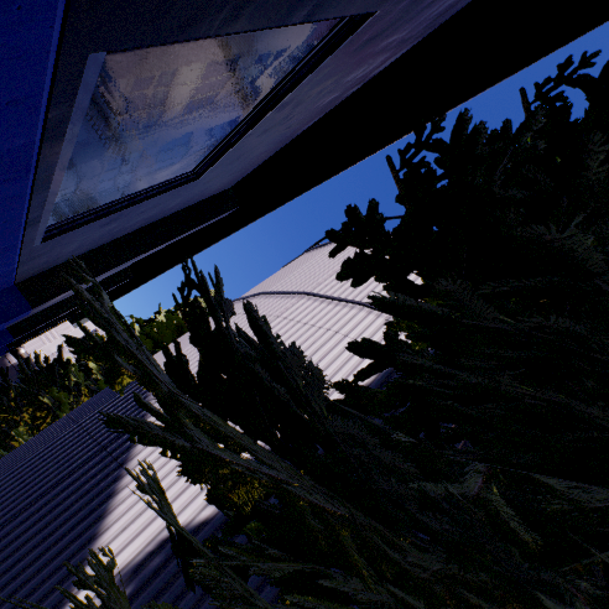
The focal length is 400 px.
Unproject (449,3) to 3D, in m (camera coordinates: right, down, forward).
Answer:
(1.62, -3.35, 4.34)

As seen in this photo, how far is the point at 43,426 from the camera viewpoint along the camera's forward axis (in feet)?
58.3

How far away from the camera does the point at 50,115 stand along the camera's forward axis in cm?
231

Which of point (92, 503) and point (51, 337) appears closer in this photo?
point (92, 503)

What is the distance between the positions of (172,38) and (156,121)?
156 centimetres

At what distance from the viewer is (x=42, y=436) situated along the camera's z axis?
7320 millimetres

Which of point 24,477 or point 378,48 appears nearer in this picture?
point 378,48

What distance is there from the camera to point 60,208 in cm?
462

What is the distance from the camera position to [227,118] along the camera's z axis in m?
4.63

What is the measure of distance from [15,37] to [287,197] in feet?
23.6

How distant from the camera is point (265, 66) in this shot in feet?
12.1

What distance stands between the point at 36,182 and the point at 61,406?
17257 mm

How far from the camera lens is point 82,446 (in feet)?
19.9

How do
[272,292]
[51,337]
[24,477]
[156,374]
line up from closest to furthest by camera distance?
1. [156,374]
2. [24,477]
3. [272,292]
4. [51,337]

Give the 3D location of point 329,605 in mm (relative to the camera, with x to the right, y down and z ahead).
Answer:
(119, 1393, 1838)

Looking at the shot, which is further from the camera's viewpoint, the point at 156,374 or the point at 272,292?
the point at 272,292

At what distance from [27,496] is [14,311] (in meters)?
3.20

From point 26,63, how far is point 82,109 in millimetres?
650

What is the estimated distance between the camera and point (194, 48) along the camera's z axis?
271 centimetres

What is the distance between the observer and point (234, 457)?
1541mm

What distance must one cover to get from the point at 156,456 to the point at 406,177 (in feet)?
15.7

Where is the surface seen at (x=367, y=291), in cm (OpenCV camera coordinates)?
(122, -25, 764)

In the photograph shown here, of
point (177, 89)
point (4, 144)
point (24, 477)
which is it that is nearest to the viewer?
point (4, 144)
